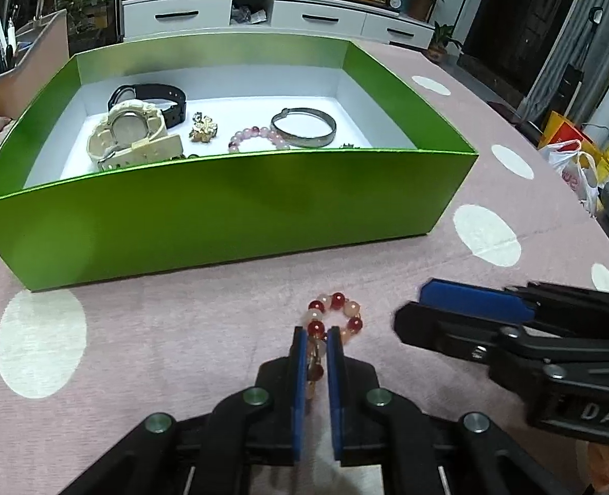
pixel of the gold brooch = (203, 128)
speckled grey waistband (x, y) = No speckled grey waistband in view
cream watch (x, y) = (129, 136)
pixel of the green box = (222, 206)
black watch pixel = (160, 95)
